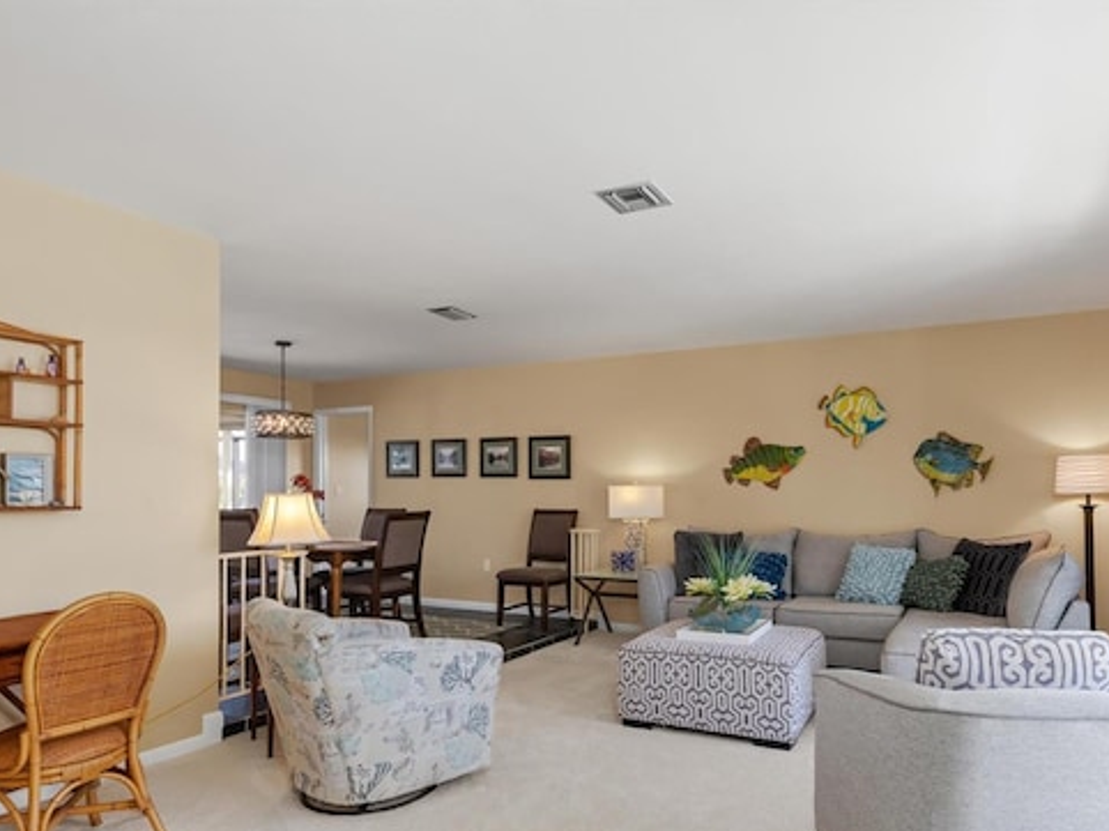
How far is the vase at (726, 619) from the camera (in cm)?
409.0
